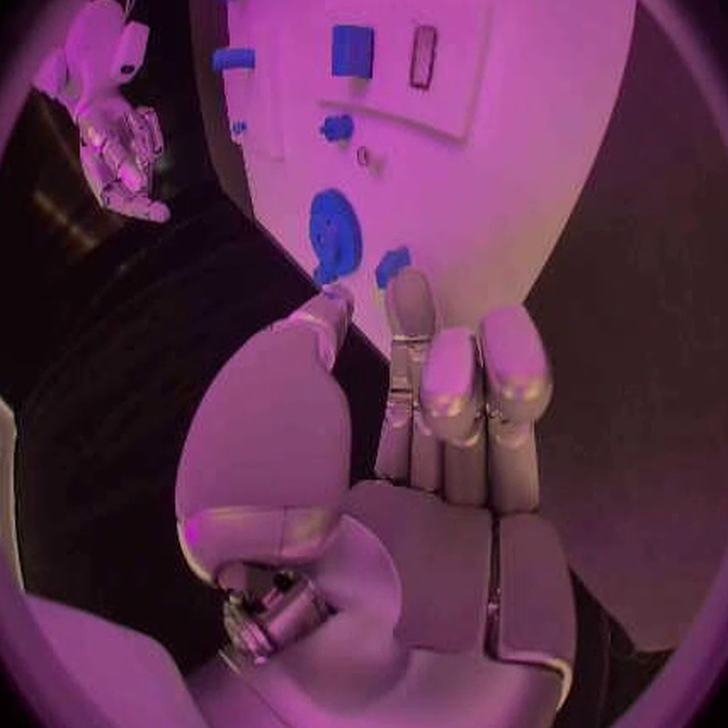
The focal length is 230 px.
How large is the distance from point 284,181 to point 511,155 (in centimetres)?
23.2

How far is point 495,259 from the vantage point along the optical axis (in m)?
0.104

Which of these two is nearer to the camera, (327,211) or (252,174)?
(327,211)

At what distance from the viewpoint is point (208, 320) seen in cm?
75.2

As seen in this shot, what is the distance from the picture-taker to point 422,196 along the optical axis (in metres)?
0.117

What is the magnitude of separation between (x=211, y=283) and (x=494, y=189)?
3.431ft

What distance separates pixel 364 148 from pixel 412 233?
2.06 inches

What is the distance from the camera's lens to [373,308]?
211 millimetres

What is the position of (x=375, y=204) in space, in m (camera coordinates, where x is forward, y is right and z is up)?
(0.146, 0.007, 0.089)

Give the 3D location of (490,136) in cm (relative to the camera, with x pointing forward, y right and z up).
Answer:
(7.3, 5.6, 8.1)

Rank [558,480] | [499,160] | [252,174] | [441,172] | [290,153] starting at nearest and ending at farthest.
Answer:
[499,160] → [441,172] → [558,480] → [290,153] → [252,174]

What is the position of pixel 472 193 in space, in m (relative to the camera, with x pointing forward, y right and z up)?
(0.095, 0.054, 0.068)

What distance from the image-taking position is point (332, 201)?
0.162m

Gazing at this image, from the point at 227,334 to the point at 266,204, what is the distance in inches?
21.60

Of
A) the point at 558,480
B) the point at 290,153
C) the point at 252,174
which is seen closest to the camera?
the point at 558,480

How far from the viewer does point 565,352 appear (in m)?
0.097

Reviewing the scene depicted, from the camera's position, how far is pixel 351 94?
0.103m

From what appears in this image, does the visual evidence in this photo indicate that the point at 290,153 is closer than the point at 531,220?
No

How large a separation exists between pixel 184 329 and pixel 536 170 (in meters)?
1.014

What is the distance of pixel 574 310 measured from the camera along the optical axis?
8.5 cm

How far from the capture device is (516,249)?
93 mm
